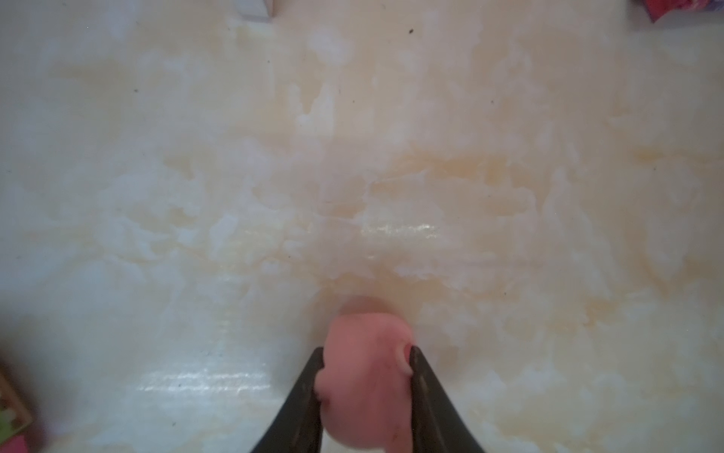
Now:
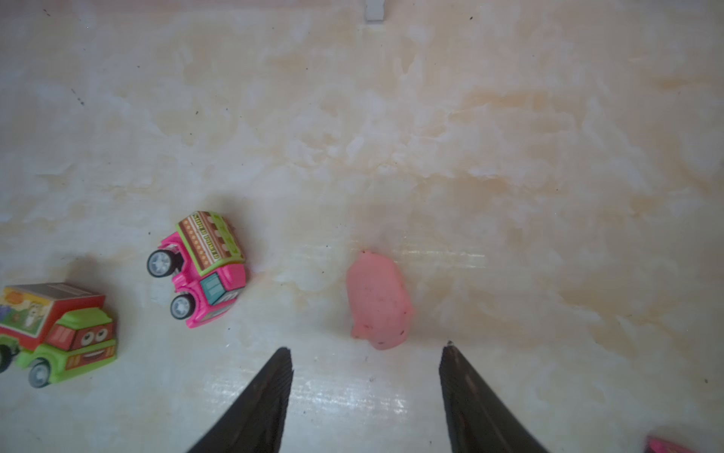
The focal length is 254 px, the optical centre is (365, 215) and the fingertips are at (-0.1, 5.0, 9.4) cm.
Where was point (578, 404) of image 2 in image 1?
out of view
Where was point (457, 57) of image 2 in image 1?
[386, 94]
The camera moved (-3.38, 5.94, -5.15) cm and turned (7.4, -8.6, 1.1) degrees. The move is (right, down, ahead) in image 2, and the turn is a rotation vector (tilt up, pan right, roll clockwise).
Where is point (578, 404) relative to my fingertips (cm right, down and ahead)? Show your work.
In image 1: out of view, so can't triangulate
Depth by eye: about 13.8 cm
Right of the camera: about 11.6 cm
Down from the camera: about 9.7 cm
From the fingertips = (right, down, depth) - fingertips = (11.6, 9.7, 13.8) - (-0.1, 5.0, 9.4) = (11.7, 4.7, 4.4) cm
Between the fingers? no
